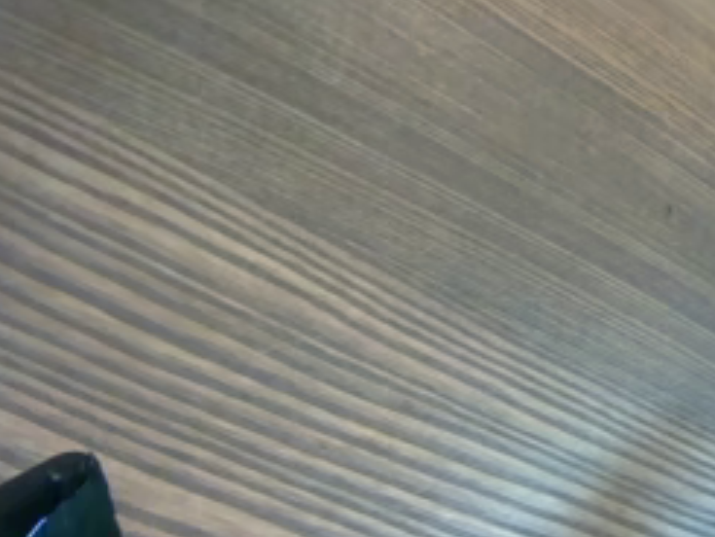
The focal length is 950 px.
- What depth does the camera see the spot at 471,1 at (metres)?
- 0.39 metres
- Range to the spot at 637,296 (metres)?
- 0.41 metres
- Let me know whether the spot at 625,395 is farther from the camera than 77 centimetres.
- No
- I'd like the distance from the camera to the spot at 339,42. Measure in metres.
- 0.37 metres
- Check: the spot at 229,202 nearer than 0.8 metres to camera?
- Yes
